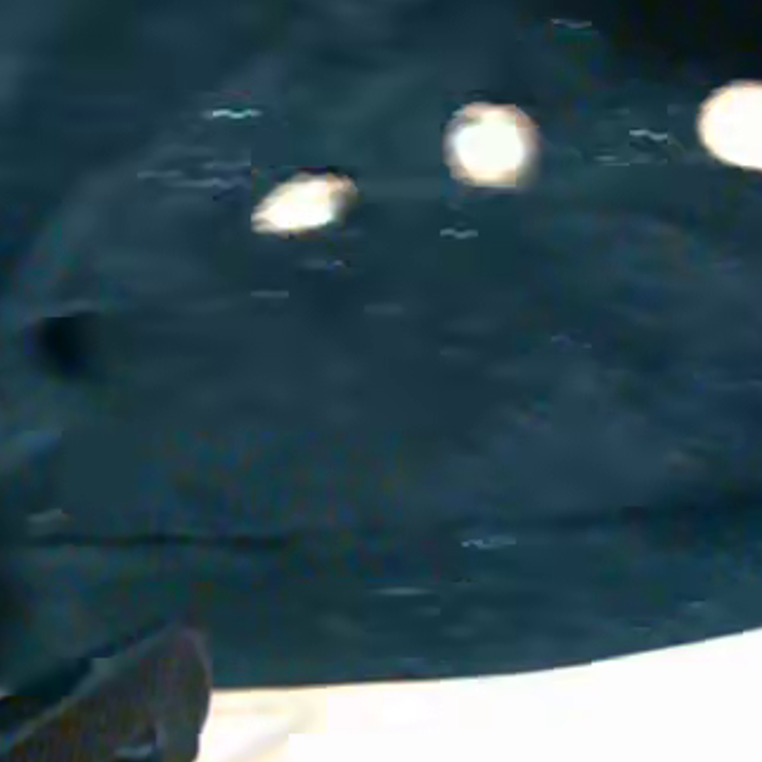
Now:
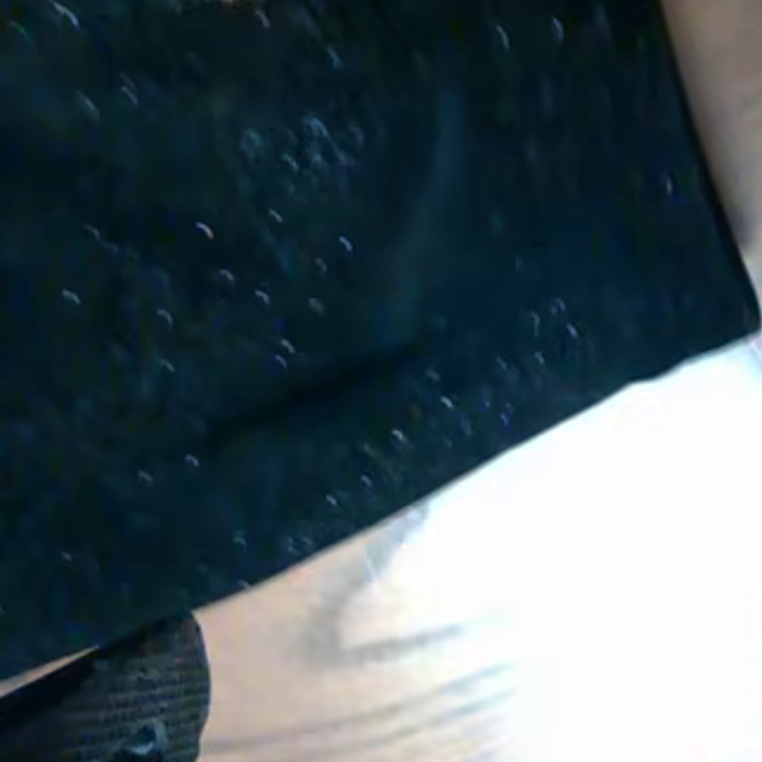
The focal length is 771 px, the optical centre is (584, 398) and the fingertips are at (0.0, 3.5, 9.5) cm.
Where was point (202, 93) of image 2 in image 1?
[691, 232]
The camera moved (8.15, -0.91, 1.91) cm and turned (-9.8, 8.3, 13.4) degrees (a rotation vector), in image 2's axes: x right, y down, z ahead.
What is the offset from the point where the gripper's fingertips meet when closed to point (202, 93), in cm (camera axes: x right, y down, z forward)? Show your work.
Same point in image 1: (691, 232)
Lens distortion: small
With the camera's turn undone = (691, 232) rotated by (9.8, -8.3, -13.4) degrees = (523, 81)
Shift in x = 523 - 202 = 321 px
Pixels from centre = 523 - 584 = -61 px
Depth = (focal length · move right - pixels from centre · move ahead) / shift = (771 · 8.15 - (-61) · 1.91) / 321 = (6283.65 - (-116.51)) / 321 = 6400.16 / 321 = 19.9 cm
Right of the camera ≈ -10.0 cm
Down from the camera ≈ -8.0 cm
Offset = (right, down, depth) - fingertips = (-10.0, -8.0, 19.9) - (0.0, 3.5, 9.5) = (-10.0, -11.5, 10.4) cm
Between the fingers? no
